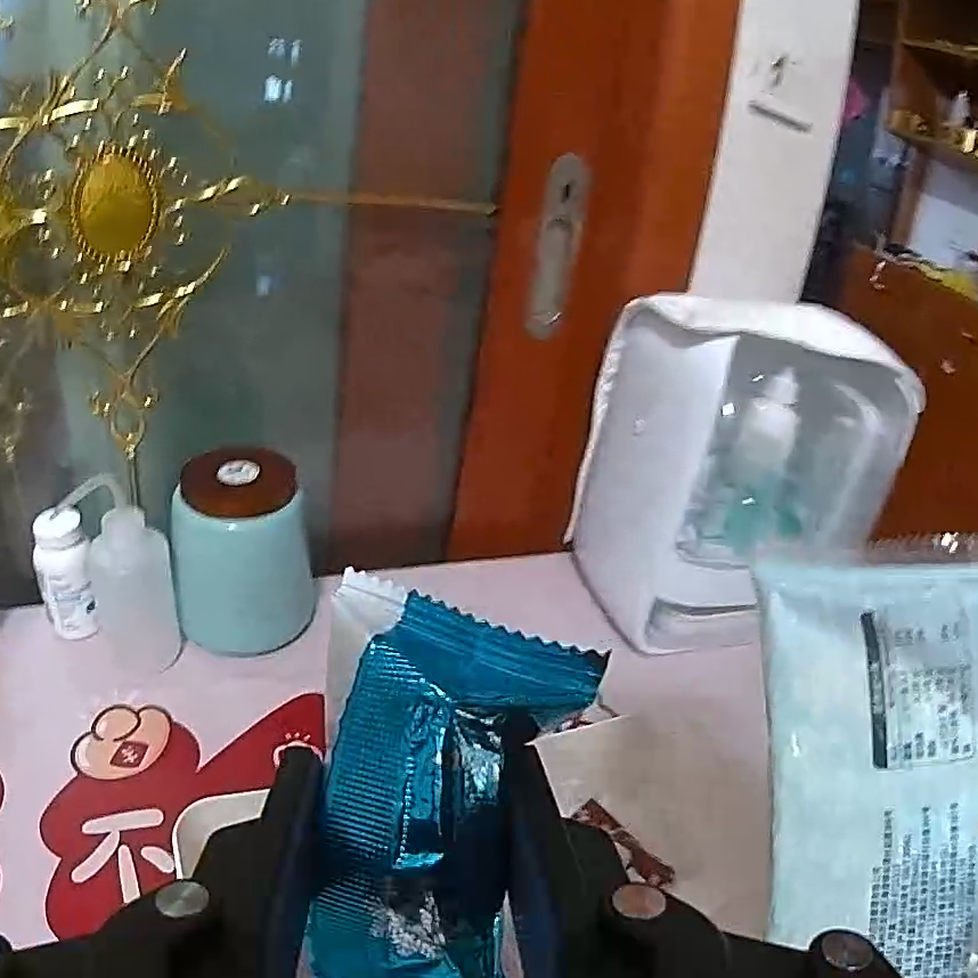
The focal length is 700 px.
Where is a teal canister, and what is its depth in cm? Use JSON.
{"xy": [246, 594], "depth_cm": 50.5}
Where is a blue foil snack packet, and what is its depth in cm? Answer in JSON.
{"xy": [405, 923], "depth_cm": 10.1}
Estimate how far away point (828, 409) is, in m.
0.49
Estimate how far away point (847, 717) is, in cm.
15.2
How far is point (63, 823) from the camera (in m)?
0.40
